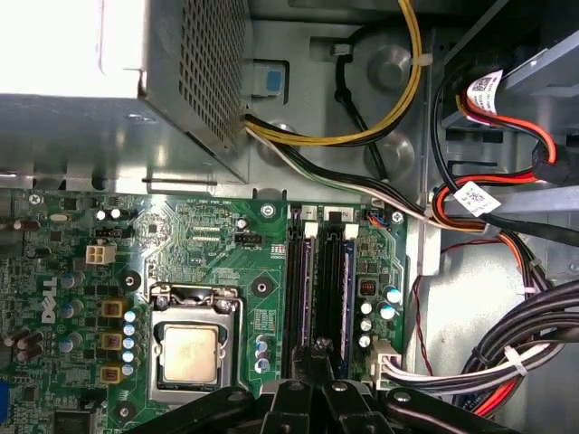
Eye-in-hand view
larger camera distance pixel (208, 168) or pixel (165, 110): Pixel (208, 168)
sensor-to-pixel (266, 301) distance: 202 millimetres
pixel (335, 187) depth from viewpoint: 205 millimetres
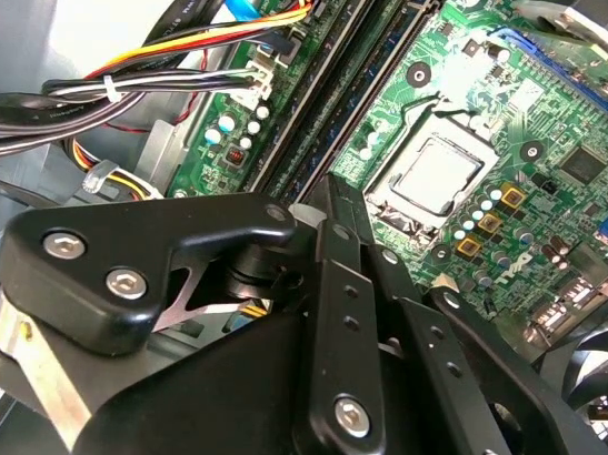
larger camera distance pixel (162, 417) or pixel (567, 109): Pixel (567, 109)
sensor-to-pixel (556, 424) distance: 90 millimetres
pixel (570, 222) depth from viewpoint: 251 millimetres
